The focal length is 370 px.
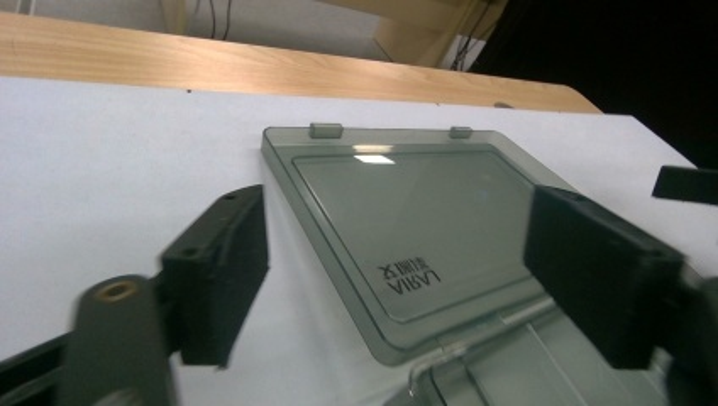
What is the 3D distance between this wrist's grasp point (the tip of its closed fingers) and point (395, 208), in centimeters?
10.0

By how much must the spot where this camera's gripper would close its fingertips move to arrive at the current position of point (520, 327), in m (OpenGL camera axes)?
(0.048, -0.043, -0.020)

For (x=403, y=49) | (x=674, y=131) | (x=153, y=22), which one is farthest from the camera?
(x=403, y=49)

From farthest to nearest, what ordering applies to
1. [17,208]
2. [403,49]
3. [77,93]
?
1. [403,49]
2. [77,93]
3. [17,208]

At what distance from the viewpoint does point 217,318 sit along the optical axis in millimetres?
68

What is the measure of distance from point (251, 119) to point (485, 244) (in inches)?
6.20

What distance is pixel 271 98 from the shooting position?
0.240 metres

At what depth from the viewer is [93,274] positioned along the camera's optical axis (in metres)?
0.129

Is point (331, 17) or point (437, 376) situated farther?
point (331, 17)

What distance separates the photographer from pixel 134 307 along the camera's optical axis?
0.060 metres

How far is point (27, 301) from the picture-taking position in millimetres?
117

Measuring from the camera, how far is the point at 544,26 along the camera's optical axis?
1.252 meters

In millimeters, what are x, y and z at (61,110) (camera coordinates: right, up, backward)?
(-139, 43, -171)

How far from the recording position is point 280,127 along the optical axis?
0.215m

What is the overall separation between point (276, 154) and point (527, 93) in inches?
16.69

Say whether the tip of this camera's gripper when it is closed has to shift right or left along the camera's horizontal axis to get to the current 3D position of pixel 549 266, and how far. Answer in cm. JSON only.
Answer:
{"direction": "right", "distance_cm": 3.8}

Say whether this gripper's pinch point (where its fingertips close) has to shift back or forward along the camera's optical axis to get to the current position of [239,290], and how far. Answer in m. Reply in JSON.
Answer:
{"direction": "back", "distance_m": 0.032}

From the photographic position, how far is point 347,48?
1966mm

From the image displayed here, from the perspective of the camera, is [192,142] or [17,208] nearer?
[17,208]

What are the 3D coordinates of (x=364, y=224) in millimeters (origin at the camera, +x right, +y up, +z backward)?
(3, -11, -194)

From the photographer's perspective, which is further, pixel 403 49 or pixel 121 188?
pixel 403 49

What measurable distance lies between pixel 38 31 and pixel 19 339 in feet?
0.717

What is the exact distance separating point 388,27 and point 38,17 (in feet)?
6.752

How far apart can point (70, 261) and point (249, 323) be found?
67 millimetres

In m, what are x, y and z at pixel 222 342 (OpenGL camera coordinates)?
(-0.026, -0.027, -0.070)

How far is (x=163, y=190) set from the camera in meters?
0.163

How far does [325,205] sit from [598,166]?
1.030ft
